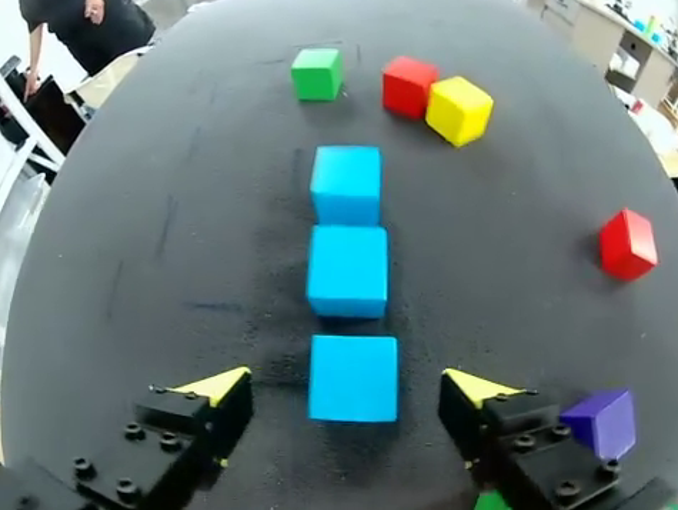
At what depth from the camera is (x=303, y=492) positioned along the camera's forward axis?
102mm

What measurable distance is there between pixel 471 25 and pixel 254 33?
279mm

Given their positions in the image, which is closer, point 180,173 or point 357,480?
point 357,480

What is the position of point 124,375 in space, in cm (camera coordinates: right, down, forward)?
(-12.2, 6.7, 12.8)

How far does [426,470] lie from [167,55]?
1.697 feet

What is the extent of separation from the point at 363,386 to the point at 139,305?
0.136 m

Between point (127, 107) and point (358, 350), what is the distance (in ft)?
1.164

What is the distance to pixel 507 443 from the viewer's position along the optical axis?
2.24 inches

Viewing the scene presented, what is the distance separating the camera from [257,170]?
0.590 feet

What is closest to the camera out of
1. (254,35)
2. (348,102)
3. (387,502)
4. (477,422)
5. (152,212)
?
(477,422)

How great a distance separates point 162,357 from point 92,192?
0.583 feet

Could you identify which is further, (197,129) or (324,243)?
(197,129)

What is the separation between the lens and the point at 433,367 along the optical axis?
123 millimetres

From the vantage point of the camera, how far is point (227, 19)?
343 mm

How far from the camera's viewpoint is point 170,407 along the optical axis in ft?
0.220

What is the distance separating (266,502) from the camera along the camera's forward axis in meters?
0.100

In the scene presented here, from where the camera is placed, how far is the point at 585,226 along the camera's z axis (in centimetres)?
14.6

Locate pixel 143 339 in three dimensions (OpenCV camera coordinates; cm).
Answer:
(-10.9, 4.6, 13.7)

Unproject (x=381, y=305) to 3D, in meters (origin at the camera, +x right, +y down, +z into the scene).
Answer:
(0.017, 0.019, 0.115)

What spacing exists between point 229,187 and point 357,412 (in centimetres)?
14.8

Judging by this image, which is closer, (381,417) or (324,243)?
(381,417)

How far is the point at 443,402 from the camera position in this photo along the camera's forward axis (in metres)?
0.104

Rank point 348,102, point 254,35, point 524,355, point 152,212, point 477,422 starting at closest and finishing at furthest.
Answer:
point 477,422
point 524,355
point 152,212
point 348,102
point 254,35
